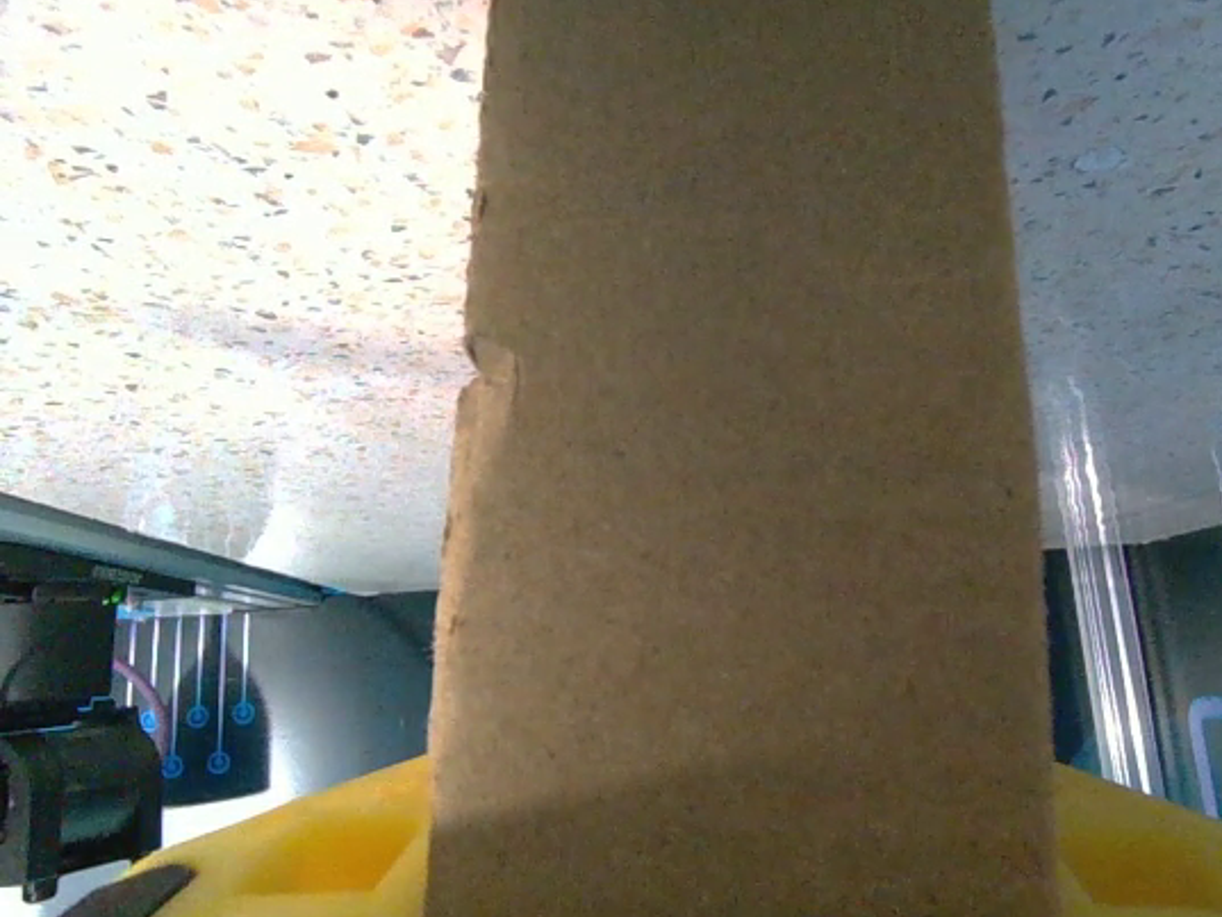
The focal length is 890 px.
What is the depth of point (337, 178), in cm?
13.0
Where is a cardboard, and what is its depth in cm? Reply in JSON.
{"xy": [740, 745], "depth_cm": 5.5}
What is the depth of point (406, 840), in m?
0.071
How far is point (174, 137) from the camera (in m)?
0.117
